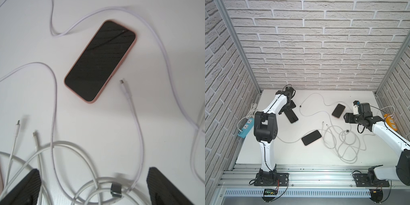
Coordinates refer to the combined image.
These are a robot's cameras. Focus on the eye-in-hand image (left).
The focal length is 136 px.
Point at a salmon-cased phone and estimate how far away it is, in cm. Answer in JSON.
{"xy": [100, 60], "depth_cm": 25.9}
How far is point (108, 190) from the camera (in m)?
0.206
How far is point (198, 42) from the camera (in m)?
0.236
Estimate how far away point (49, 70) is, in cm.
28.9
